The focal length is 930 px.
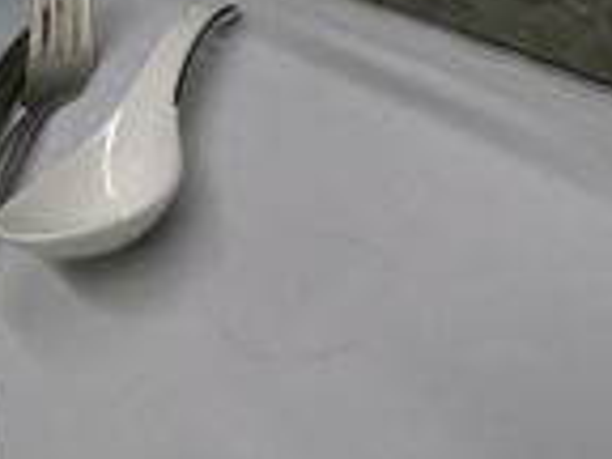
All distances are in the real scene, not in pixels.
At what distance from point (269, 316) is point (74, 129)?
0.363 feet

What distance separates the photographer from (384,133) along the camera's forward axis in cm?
24.4

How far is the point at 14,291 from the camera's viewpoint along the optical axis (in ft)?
0.756

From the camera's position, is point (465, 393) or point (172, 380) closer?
point (465, 393)

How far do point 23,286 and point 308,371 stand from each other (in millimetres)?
83

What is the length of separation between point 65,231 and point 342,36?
0.350 feet

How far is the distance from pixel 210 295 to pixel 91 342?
0.029 metres

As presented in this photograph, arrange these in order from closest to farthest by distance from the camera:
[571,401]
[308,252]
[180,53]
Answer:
[571,401]
[308,252]
[180,53]

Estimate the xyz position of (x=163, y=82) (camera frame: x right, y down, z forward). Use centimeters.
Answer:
(-3.9, -4.0, 26.2)

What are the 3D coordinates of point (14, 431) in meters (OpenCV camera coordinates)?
(-0.062, 0.043, 0.195)

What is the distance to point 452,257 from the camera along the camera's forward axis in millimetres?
204

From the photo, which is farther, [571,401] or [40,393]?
[40,393]

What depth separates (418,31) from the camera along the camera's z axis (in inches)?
10.89

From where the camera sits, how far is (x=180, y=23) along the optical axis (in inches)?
11.41

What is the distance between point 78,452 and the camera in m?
0.186

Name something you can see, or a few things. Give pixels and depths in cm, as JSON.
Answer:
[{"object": "fork", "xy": [48, 23], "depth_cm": 33.4}]

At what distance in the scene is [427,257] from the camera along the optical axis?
20.6cm

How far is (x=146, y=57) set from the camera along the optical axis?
0.908 feet
